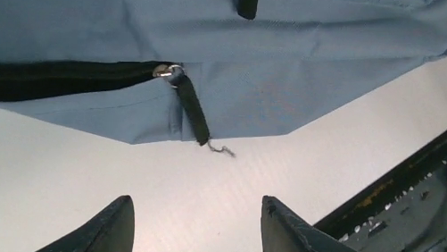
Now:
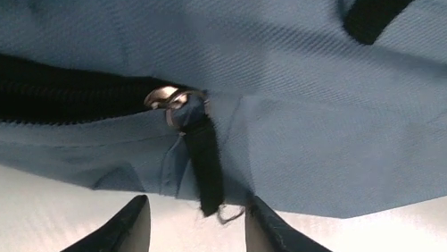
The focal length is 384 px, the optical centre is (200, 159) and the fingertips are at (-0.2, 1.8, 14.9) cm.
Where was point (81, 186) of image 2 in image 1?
[125, 142]
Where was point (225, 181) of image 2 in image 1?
[208, 122]
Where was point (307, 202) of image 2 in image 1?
[262, 127]
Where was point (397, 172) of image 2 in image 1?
[307, 94]
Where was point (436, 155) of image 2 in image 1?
[328, 79]
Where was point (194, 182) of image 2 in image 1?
[190, 127]
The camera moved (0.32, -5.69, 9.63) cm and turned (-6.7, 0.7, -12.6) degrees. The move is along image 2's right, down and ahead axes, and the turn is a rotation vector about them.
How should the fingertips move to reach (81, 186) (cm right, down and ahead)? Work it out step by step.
Match in image 1: (125, 142)
Lens distortion: small
Corrected for the turn = (125, 142) rotated by (6.7, -0.7, 12.6) degrees = (130, 80)
Disparity in y = 80 - 186 = -106 px
Pixels from centre = 80 - 159 = -79 px
Depth = (focal length * move down - pixels from centre * move ahead) / disparity = (384 * (-5.69) - (-79) * 9.63) / (-106) = (-2184.96 - (-760.77)) / (-106) = -1424.19 / (-106) = 13.4 cm
Right of the camera = (x - centre x) * depth / focal length = (81 - 200) * 13.4 / 384 = -4.2 cm
Down from the camera = (y - centre y) * depth / focal length = (186 - 159) * 13.4 / 384 = 0.9 cm
From the fingertips = (right, down, depth) - fingertips = (-4.2, 0.9, 13.4) - (-0.2, 1.8, 14.9) = (-4.0, -0.9, -1.5) cm
Would the fingertips close on that exact spot? maybe
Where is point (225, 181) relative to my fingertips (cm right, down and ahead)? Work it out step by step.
Match in image 1: (208, 122)
Lens distortion: small
Corrected for the turn = (208, 122) rotated by (6.7, -0.7, 12.6) degrees = (216, 79)
Disparity in y = 79 - 181 = -102 px
Pixels from centre = 79 - 159 = -80 px
Depth = (focal length * move down - pixels from centre * move ahead) / disparity = (384 * (-5.69) - (-80) * 9.63) / (-102) = (-2184.96 - (-770.4)) / (-102) = -1414.56 / (-102) = 13.9 cm
Right of the camera = (x - centre x) * depth / focal length = (225 - 200) * 13.9 / 384 = 0.9 cm
Down from the camera = (y - centre y) * depth / focal length = (181 - 159) * 13.9 / 384 = 0.8 cm
From the fingertips = (right, down, depth) - fingertips = (0.9, 0.8, 13.9) - (-0.2, 1.8, 14.9) = (1.1, -1.0, -1.0) cm
Would the fingertips close on that exact spot? maybe
